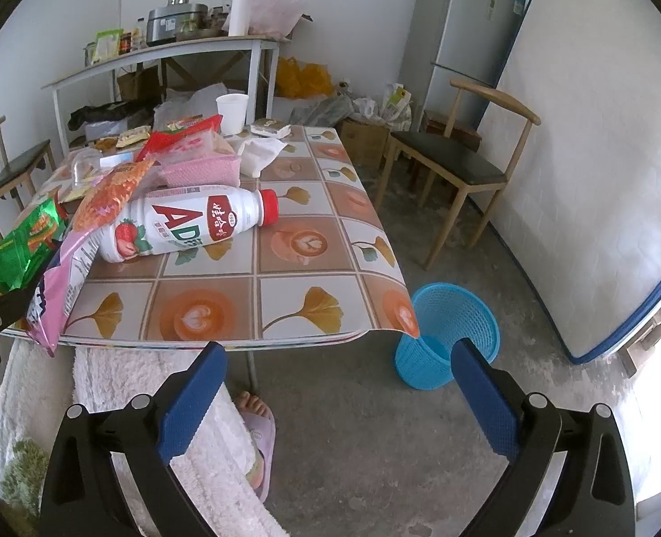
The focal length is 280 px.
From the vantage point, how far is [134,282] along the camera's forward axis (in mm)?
221

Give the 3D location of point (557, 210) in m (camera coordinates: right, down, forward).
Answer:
(1.012, -0.260, 0.904)

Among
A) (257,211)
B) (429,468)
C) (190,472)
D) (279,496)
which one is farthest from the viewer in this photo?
(429,468)

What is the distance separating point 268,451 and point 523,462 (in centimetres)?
55.2

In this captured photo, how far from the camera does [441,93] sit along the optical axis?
4.652 feet

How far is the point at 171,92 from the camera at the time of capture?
1.198 meters

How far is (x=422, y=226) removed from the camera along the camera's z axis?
49.37 inches

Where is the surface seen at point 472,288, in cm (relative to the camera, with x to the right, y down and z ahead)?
(56.6, 8.0, 100.1)

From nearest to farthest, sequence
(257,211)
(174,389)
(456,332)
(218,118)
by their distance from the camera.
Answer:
(174,389) → (257,211) → (218,118) → (456,332)

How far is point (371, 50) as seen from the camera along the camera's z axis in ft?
5.469

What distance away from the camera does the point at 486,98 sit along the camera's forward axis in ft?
2.858

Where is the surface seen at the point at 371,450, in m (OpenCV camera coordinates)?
(0.096, 0.435, 0.549)

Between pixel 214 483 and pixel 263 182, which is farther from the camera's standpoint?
pixel 263 182

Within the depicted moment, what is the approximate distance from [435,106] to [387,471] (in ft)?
6.251

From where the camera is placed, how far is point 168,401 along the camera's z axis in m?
0.065

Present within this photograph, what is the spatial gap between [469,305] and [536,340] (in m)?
0.519

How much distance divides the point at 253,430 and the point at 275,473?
5.79 inches

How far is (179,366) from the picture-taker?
208 millimetres

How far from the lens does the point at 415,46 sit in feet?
4.816

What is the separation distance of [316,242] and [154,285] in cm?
17.6

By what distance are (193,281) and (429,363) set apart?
515 mm

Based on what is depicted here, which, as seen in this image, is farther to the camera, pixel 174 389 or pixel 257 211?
pixel 257 211

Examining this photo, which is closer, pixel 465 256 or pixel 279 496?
pixel 279 496
